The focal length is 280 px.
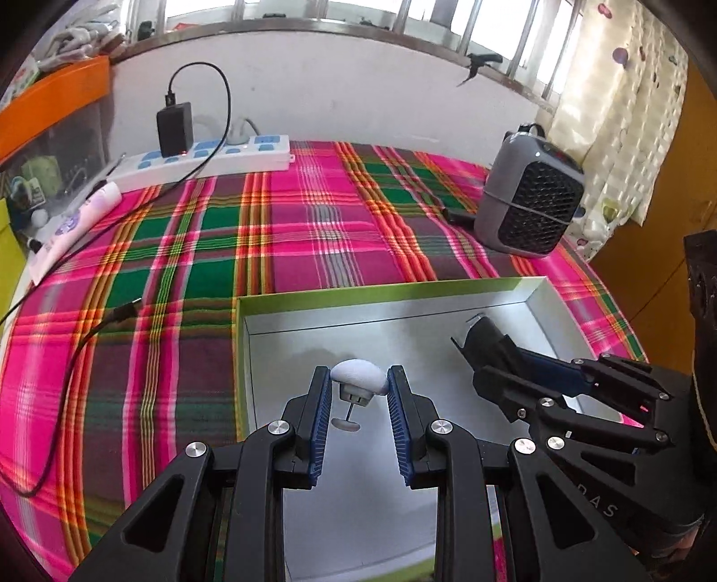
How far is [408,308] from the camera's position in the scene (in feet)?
0.588

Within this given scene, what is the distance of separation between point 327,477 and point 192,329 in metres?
0.119

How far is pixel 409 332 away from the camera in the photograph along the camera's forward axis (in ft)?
0.589

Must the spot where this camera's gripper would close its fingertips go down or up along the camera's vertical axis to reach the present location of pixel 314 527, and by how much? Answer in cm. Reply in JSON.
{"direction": "down", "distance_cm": 7.2}

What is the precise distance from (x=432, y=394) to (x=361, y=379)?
68 mm

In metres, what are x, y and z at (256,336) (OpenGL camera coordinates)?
(-0.061, -0.019, -0.157)

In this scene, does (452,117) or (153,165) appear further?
(452,117)

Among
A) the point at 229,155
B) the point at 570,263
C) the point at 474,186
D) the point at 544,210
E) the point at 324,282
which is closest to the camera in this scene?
the point at 324,282

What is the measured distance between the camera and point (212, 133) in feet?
1.199

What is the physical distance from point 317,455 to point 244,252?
0.556ft

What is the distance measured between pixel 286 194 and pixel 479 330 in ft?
0.742

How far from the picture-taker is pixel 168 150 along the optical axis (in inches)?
9.45

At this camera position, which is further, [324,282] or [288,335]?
[324,282]

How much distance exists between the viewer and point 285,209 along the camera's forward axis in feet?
0.802

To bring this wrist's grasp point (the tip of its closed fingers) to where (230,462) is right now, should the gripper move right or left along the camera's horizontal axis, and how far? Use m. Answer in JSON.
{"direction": "left", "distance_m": 0.038}

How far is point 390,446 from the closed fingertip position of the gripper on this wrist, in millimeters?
44

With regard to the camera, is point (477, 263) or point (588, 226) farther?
point (588, 226)

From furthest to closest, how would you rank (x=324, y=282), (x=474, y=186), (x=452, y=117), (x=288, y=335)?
(x=452, y=117) > (x=474, y=186) > (x=324, y=282) > (x=288, y=335)

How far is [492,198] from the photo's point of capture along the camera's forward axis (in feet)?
0.748

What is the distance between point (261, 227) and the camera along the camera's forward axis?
8.77 inches

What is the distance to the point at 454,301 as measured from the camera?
0.188m

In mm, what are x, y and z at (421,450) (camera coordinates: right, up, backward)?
(19, -43, -71)

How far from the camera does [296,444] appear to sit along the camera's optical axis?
0.073m

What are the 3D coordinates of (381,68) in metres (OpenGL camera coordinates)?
(0.040, 0.412, -0.349)

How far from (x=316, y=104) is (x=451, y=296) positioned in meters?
0.419

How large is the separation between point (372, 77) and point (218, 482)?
0.544 m

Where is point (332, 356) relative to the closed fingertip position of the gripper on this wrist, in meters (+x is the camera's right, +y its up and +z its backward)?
(-0.015, 0.004, -0.029)
